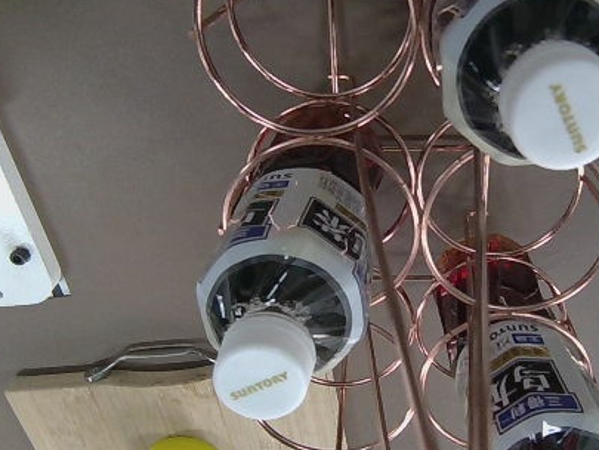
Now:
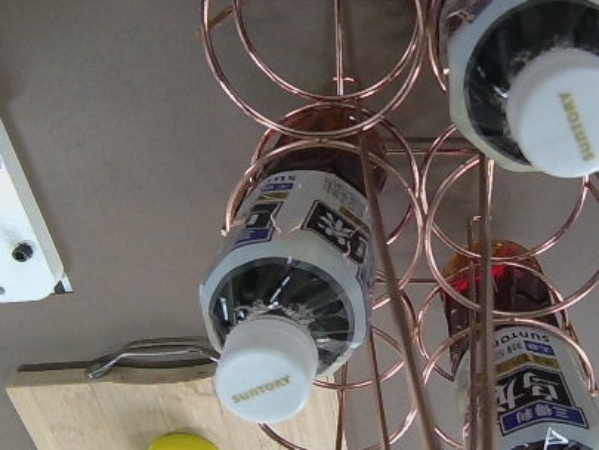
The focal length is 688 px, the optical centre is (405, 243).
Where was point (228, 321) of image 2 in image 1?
[225, 319]
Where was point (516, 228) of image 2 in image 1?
[514, 225]
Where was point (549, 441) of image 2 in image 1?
[546, 432]
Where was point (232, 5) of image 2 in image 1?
[226, 4]
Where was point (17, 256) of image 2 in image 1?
[14, 260]
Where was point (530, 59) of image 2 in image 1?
[521, 53]
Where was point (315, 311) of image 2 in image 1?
[312, 308]
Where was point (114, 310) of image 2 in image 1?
[113, 312]
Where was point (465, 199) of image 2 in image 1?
[461, 196]
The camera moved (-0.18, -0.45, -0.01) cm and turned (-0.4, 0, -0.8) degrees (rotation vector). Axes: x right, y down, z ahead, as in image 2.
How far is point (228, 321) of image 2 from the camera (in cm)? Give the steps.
Match in image 1: (225, 319)
Lens distortion: small
Without the rotation = (225, 319) rotated by (0.4, 0, 0.8) degrees = (224, 312)
Parallax in y = 312 - 321 = -9 px, too small to triangulate
Depth: about 24.3 cm
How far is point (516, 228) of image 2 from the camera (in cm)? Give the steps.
Match in image 1: (514, 225)
Lens distortion: small
Without the rotation = (514, 225) rotated by (0.4, 0, 0.8) degrees = (514, 222)
Parallax in y = 222 - 228 = -6 px, too small to triangulate
Depth: about 43.8 cm
